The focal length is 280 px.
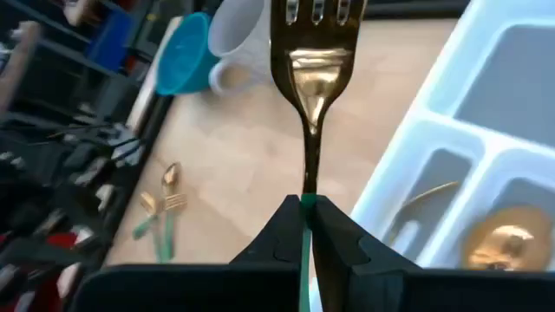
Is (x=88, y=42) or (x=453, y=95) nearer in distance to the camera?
(x=453, y=95)

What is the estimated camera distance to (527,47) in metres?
0.222

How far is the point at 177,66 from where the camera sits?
53.7 cm

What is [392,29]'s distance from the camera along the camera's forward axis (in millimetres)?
319

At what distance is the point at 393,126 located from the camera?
0.287 meters

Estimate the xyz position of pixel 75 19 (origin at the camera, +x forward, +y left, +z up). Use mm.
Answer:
(2471, 1809, 1236)

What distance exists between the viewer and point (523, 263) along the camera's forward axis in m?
0.178

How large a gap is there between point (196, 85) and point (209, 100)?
0.201ft

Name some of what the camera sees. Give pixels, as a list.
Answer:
- green handle (305,269)

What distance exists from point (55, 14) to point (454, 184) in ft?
10.840

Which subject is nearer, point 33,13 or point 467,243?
point 467,243

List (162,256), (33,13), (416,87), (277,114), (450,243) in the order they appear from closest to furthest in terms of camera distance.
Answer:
1. (450,243)
2. (416,87)
3. (277,114)
4. (162,256)
5. (33,13)

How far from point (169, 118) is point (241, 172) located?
314mm

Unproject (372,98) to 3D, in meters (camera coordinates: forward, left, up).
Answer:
(0.312, -0.104, 0.067)

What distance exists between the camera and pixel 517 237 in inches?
7.36

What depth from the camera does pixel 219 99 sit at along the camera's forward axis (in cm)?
51.9

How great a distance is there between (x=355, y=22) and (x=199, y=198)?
42.9cm

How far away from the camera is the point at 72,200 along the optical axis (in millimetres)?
306
